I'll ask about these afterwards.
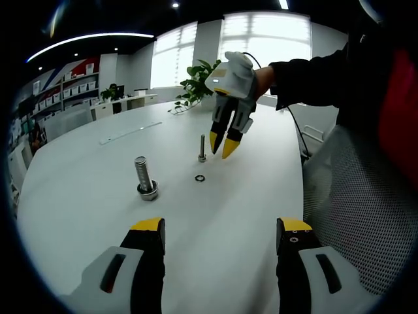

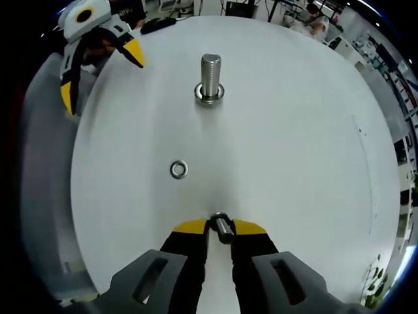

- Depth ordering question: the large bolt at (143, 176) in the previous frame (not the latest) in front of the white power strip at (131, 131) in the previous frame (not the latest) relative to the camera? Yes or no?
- Yes.
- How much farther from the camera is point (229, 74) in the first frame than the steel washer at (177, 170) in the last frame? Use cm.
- 3.9 cm.
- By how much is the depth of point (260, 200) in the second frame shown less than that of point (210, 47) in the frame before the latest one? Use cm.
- 212.7 cm.
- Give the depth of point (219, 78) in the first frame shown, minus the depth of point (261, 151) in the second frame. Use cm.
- 3.6 cm.
